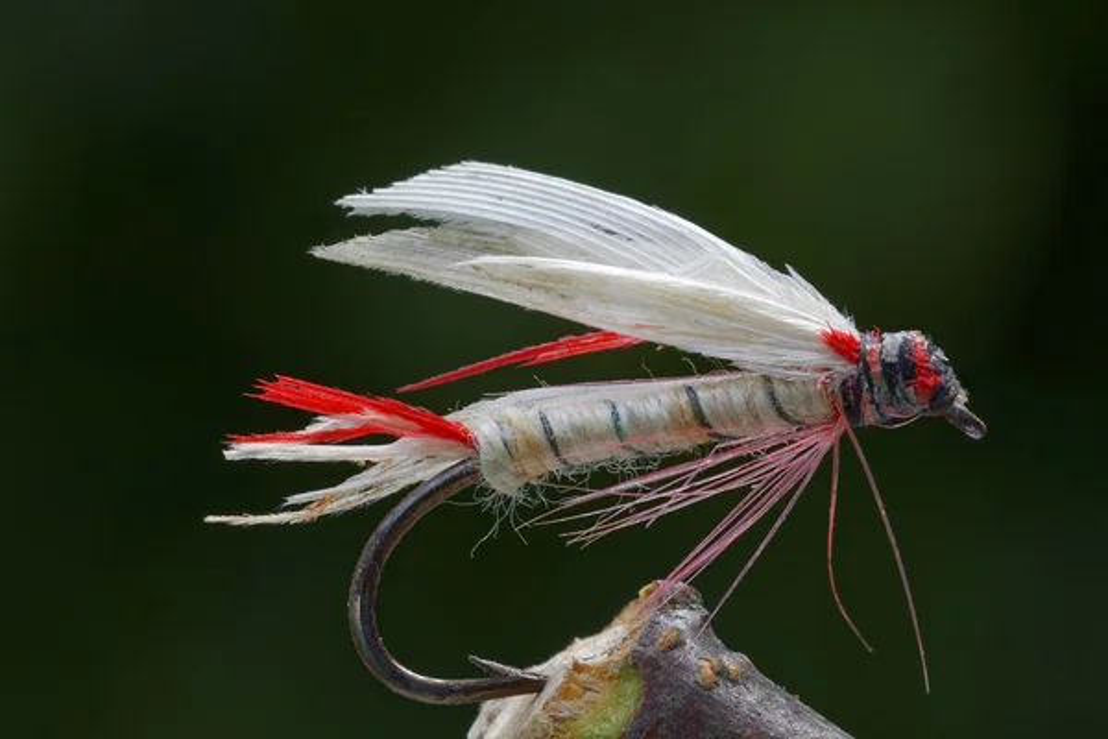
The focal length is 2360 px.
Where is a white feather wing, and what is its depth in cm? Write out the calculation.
Pixel: (599, 266)
Opposite edges: (340, 200), (854, 329)
Span in pixels = √((854 − 340)² + (329 − 200)²) = 530 px
Physical span ≈ 1.7 cm
Distance from the camera = focal length × physical span / span in pixels = 2360 × 1.7 / 530 = 7.6 cm
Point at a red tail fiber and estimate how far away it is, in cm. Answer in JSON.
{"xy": [534, 355], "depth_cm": 8.0}
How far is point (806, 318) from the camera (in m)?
0.08
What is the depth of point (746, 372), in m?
0.08
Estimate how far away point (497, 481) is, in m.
0.08
